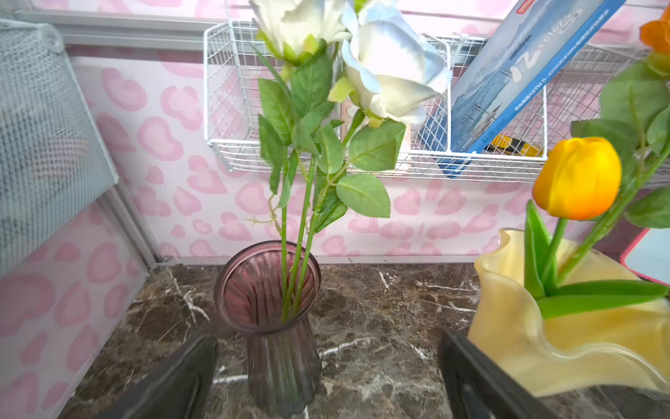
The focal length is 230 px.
Approach-axis distance from fingertips to the purple vase near [268, 326], please. (Unit: millimetres)
68
Looking at the image, how far left or right of the fingertips is the purple vase near [268, 326] in millimetres?
left by 48
